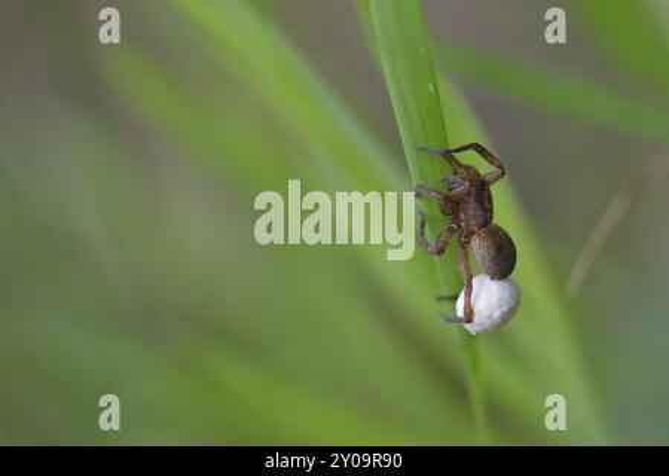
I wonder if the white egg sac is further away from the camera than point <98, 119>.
No
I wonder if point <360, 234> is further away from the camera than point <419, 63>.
Yes
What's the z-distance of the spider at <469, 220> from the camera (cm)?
7.3 centimetres
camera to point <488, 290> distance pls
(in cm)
7.3 centimetres
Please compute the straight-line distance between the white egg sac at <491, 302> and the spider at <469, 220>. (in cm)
0.5 centimetres
